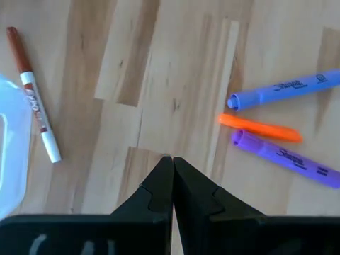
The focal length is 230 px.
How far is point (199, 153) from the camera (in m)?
0.236
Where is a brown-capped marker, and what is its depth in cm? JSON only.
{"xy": [33, 95], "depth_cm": 22.0}
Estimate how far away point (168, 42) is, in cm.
23.8
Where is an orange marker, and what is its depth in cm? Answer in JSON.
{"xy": [261, 127], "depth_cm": 23.3}
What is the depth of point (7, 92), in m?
0.177
